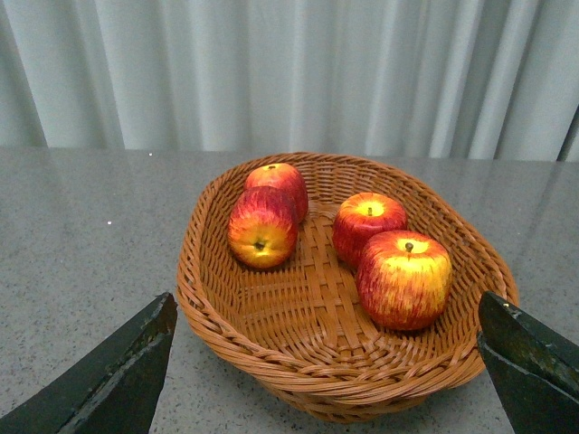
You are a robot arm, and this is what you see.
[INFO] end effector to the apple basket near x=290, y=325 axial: 12.5 centimeters
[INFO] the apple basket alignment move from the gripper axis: 0.7 centimeters left; 14.0 centimeters down
